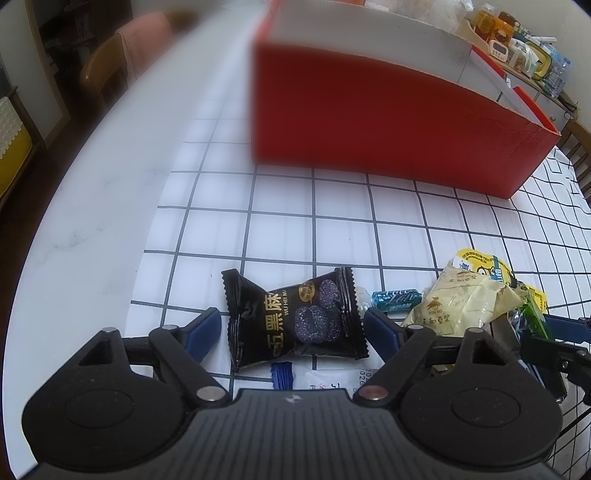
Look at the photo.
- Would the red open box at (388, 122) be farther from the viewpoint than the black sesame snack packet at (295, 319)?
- yes
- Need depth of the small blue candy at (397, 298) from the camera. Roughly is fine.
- I'd estimate 161 mm.
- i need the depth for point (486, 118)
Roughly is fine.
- Roughly 153 mm from the viewpoint.
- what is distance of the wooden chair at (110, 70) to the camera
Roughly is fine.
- 396 mm, roughly.
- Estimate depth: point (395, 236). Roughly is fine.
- That's 203 mm.
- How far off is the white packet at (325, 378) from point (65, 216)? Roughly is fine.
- roughly 254 mm
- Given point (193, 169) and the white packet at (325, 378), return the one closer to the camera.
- That's the white packet at (325, 378).
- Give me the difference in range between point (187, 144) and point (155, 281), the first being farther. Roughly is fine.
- Point (187, 144) is farther by 65 mm.
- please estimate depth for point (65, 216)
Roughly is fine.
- Point (65, 216) sits about 189 mm away.
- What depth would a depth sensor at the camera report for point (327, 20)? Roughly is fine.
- Close to 262 mm.
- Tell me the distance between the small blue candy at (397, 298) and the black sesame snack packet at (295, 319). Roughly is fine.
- They're about 67 mm apart.
